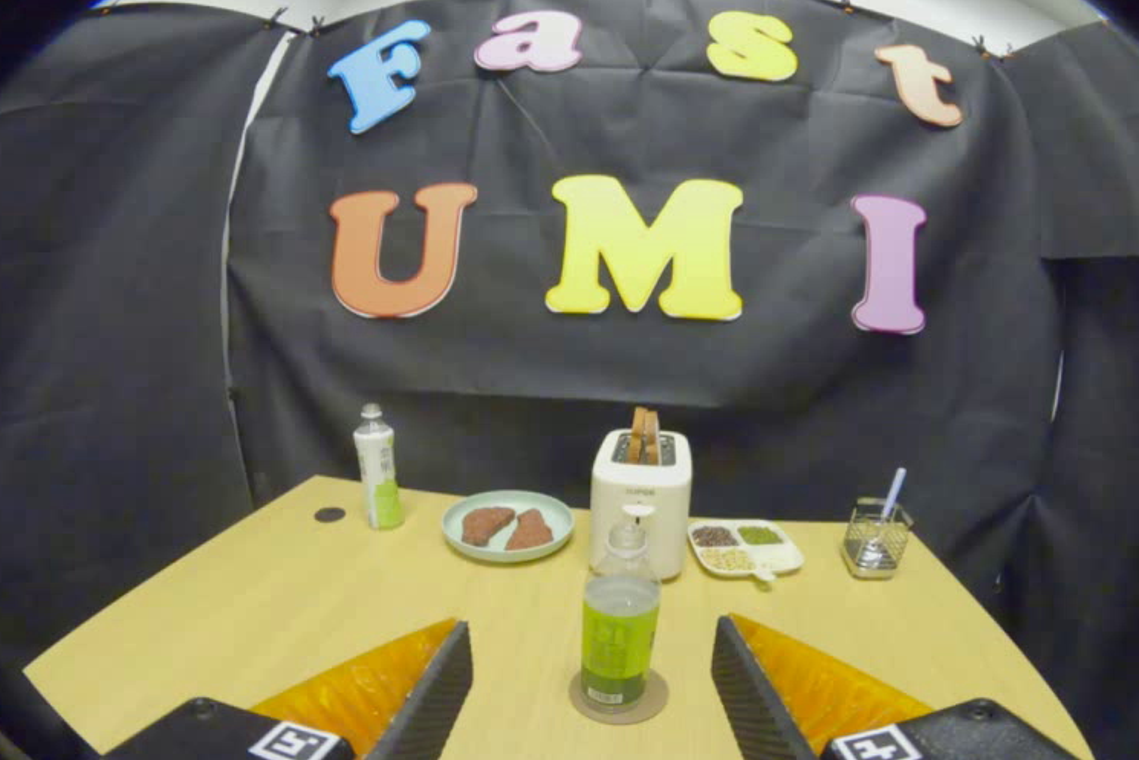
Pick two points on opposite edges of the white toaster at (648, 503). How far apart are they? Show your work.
Physical size ≈ 11.4 cm
Opposite edges: (590, 500), (688, 506)
Apparent size = √((688 − 590)² + (506 − 500)²) = 98 px
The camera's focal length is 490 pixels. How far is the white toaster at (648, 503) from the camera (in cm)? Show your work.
Distance = focal length × physical size / apparent size = 490 × 11.4 / 98 = 57.0 cm
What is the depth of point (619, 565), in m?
0.363
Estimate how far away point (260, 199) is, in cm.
76.6
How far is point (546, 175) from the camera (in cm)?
77.1
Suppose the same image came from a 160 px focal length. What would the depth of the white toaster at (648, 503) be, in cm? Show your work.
Distance = focal length × physical size / apparent size = 160 × 11.4 / 98 = 18.6 cm
